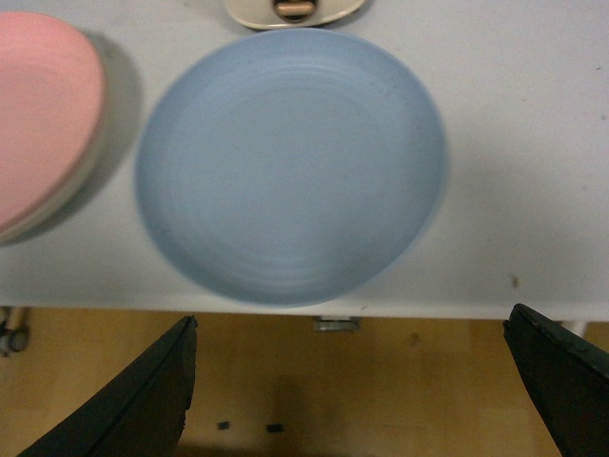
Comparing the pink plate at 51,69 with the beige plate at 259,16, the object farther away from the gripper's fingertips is the pink plate.
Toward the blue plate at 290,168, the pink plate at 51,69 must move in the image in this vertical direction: down.
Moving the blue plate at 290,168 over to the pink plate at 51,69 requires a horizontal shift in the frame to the left.
